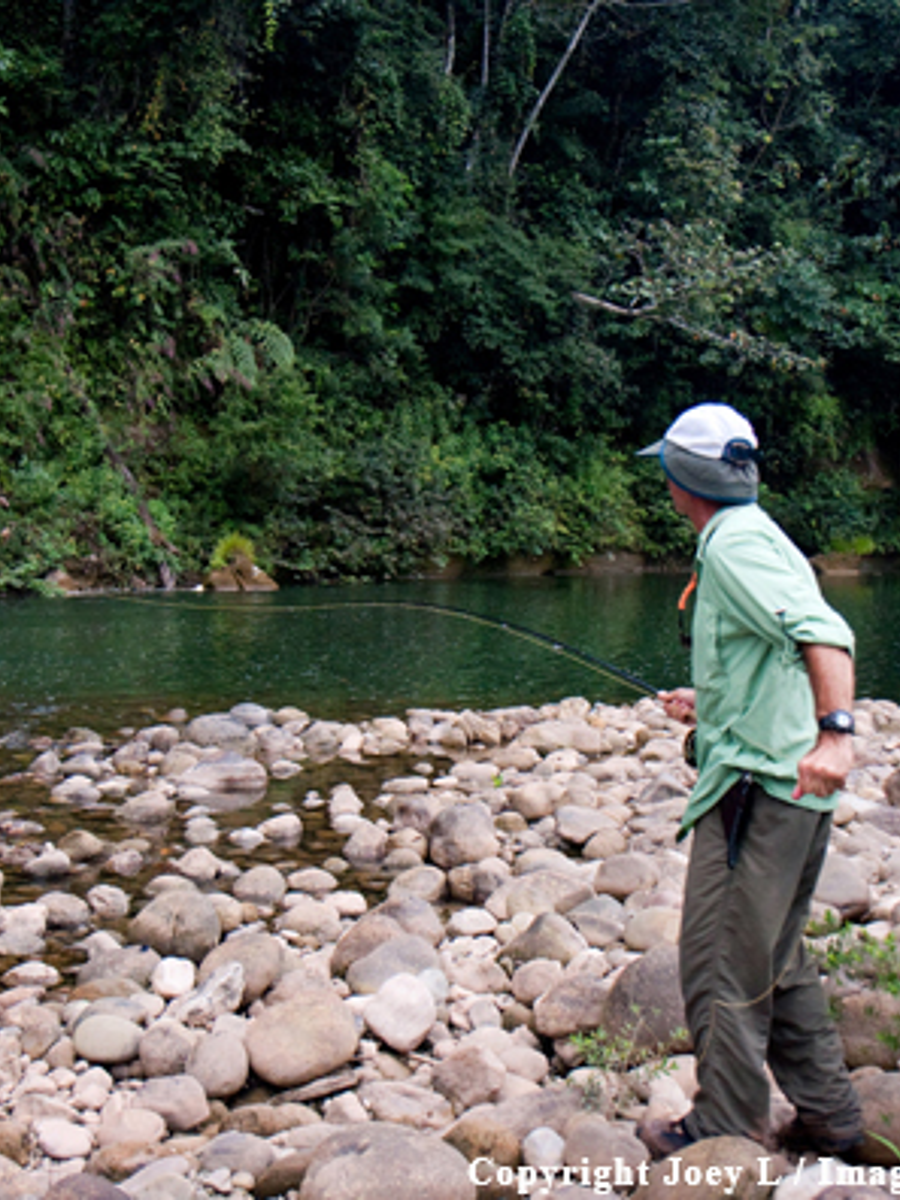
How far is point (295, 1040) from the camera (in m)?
2.939
